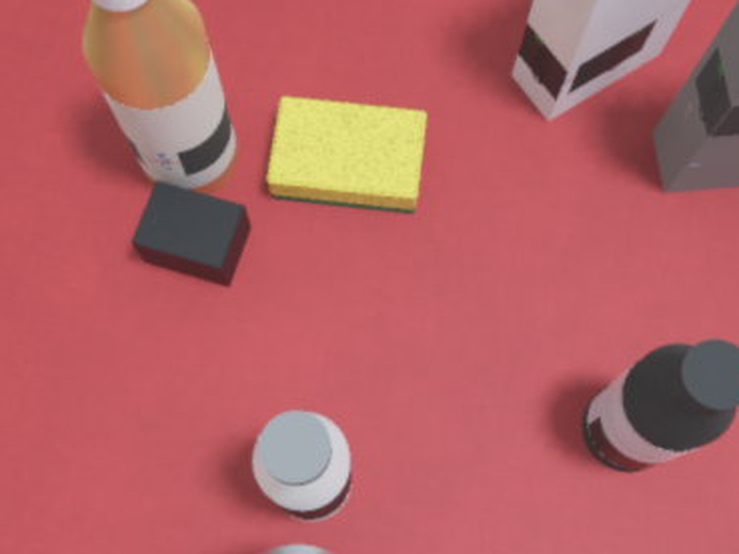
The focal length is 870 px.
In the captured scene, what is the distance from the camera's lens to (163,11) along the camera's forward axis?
0.398 m

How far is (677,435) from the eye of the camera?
1.257 ft

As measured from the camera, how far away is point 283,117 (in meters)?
0.519

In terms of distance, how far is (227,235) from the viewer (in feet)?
1.588

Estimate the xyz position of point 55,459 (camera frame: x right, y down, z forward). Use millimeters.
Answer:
(-176, 102, 474)

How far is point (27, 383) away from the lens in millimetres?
488

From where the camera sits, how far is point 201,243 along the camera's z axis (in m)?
0.482

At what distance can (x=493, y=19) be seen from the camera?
57.3 centimetres

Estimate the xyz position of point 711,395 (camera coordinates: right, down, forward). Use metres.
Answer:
(0.139, 0.049, 0.356)

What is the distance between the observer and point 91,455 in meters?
0.475

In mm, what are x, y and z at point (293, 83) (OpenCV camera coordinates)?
(-49, -121, 556)

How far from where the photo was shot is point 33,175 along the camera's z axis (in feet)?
1.748
